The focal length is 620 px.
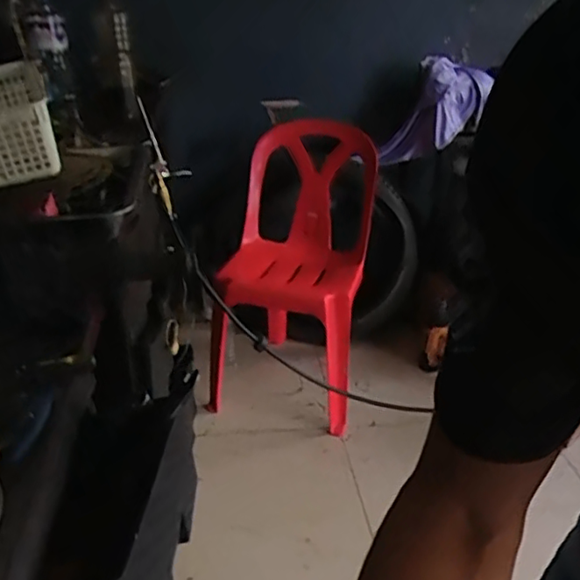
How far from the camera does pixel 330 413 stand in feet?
5.765

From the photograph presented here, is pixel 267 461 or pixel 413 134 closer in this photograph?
pixel 267 461

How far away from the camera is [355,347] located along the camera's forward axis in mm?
1970

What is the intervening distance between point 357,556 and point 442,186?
1209 millimetres

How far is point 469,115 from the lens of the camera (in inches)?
77.63

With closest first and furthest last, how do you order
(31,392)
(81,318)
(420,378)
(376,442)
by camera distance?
(31,392)
(81,318)
(376,442)
(420,378)

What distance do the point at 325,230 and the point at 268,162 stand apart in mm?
275

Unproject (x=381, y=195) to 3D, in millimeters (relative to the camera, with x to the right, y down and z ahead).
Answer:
(302, -311, 2029)

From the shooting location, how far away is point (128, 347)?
1063 mm

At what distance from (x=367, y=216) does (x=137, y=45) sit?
776 millimetres

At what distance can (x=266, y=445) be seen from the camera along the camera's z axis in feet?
5.637

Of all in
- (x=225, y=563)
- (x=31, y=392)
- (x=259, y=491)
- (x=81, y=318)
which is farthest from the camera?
(x=259, y=491)

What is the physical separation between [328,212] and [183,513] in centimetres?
136.7

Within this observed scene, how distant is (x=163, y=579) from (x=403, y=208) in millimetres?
1641

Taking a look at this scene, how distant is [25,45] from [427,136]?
4.200ft

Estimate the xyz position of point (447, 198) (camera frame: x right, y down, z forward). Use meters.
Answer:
(0.523, -0.304, 2.045)

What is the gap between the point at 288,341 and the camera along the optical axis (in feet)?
7.018

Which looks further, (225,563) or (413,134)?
(413,134)

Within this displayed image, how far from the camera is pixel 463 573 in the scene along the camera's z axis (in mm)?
363

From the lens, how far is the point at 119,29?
144.5 centimetres

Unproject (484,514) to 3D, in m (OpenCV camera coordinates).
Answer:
(0.117, 0.135, 0.370)

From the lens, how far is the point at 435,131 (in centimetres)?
195.2
